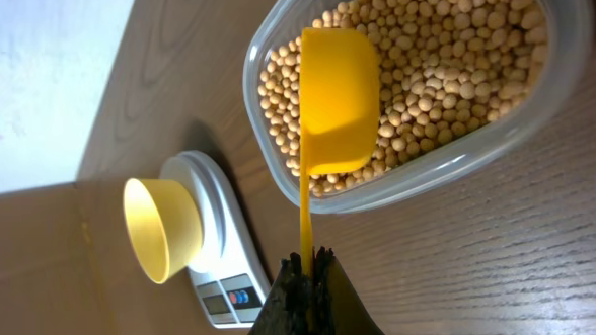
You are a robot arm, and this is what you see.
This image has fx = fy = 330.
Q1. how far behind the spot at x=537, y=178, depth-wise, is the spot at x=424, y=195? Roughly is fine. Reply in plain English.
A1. Relative to the spot at x=537, y=178, the spot at x=424, y=195 is further back by 5 cm.

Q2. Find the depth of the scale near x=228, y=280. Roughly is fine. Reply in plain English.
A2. The scale near x=228, y=280 lies at roughly 37 cm from the camera.

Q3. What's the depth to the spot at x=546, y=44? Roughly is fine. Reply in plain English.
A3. The distance from the camera to the spot at x=546, y=44 is 13 cm.

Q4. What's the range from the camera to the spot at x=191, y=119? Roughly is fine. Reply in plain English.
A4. From the viewpoint of this photo, the spot at x=191, y=119 is 42 cm away.

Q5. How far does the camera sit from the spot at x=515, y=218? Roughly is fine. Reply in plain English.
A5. Along the camera's viewing axis, the spot at x=515, y=218 is 18 cm out.

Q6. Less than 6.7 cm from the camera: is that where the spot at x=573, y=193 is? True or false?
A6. False.

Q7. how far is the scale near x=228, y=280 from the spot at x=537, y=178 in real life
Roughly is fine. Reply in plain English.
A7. In the real scene, the spot at x=537, y=178 and the scale near x=228, y=280 are separated by 31 cm, point to point.

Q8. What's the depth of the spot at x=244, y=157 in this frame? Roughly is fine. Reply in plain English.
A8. The spot at x=244, y=157 sits 35 cm from the camera.

